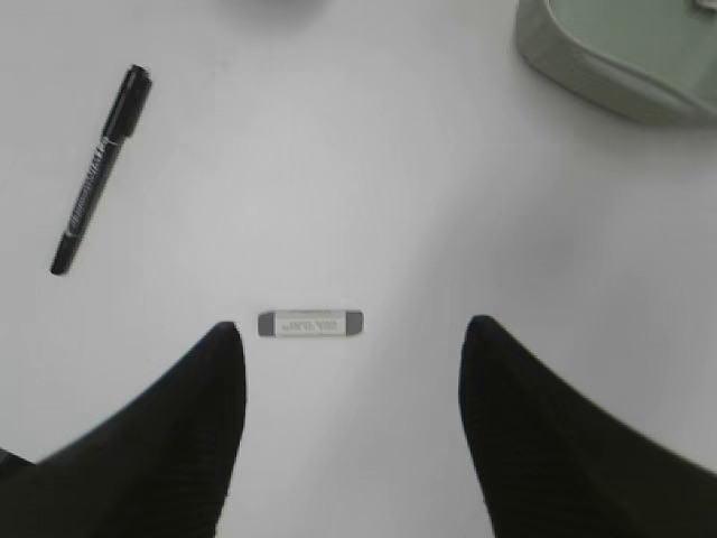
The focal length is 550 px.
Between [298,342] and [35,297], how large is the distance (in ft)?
0.552

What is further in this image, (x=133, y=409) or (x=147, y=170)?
(x=147, y=170)

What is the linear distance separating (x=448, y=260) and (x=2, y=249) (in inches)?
11.02

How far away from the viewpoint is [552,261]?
34.7 cm

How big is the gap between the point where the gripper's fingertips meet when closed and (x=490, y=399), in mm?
32

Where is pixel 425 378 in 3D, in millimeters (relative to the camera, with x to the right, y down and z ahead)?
(41, 83, 353)

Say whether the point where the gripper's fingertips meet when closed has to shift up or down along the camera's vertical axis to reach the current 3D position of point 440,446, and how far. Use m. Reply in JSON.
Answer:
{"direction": "down", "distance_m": 0.103}

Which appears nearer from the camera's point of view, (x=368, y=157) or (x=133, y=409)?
(x=133, y=409)

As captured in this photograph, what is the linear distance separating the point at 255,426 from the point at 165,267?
11.7 cm

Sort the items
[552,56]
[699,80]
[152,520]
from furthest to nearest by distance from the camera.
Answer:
[699,80], [552,56], [152,520]

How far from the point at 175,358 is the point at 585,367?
262 millimetres

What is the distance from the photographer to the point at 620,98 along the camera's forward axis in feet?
0.970

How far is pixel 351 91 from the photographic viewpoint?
13.36 inches

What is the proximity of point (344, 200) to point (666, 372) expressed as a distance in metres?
0.232

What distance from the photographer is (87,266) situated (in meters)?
0.348

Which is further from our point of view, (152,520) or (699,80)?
(699,80)

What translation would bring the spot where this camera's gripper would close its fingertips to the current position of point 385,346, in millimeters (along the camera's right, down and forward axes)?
(17, 38, 230)

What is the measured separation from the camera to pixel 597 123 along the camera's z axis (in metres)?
0.341

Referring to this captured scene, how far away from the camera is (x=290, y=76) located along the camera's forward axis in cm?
33.8

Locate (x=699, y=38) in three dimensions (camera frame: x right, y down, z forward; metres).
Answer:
(0.206, -0.127, 0.336)

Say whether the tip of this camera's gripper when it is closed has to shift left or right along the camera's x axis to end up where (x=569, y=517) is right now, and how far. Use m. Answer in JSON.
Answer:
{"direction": "right", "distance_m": 0.027}

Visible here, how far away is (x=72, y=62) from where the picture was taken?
33.7cm

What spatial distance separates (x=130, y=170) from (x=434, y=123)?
191 mm

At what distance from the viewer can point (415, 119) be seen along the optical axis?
1.117ft

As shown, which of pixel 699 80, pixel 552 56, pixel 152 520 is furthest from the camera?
pixel 699 80

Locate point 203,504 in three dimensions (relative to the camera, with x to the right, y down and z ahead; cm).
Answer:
(-2.6, 4.3, 9.3)

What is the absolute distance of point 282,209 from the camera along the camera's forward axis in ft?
1.132
